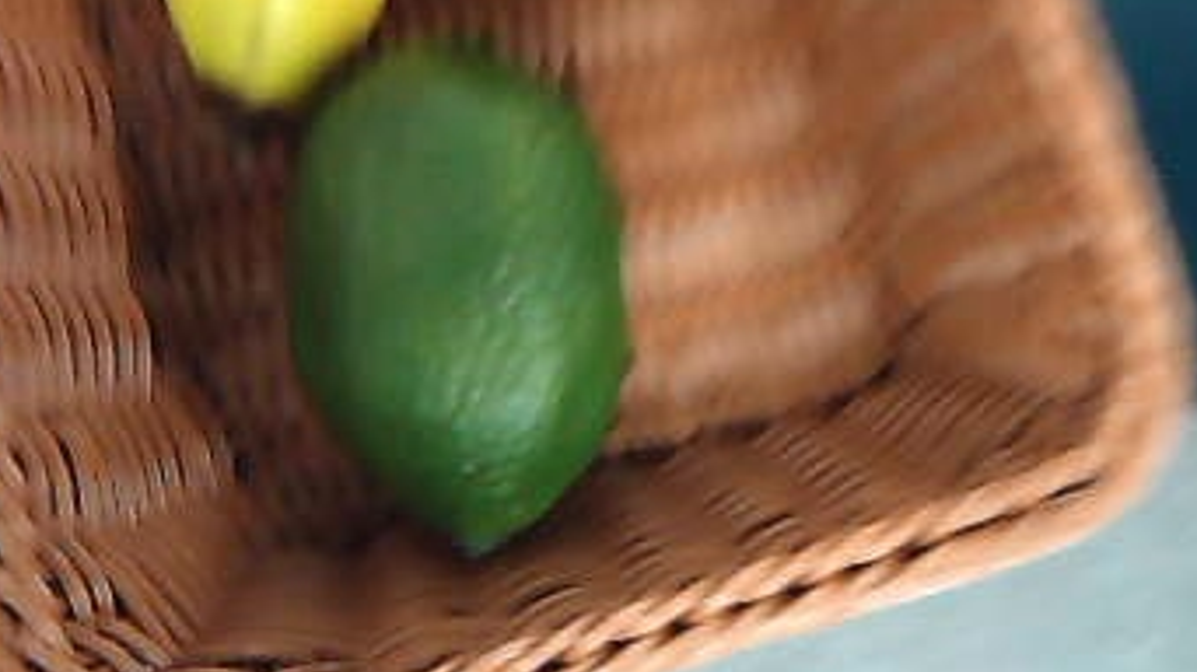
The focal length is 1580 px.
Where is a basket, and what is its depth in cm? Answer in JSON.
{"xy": [1034, 288], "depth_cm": 28.1}
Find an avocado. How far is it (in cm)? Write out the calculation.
Location: (460, 288)
Opposite edges: (436, 43), (480, 555)
Size in pixels = √((480 − 436)² + (555 − 43)²) = 514 px
True size ≈ 8.5 cm
Distance = focal length × true size ÷ size in pixels = 1580 × 8.5 ÷ 514 = 26.1 cm
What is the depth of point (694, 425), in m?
0.308
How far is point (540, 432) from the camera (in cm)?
25.5
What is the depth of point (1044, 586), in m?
0.326
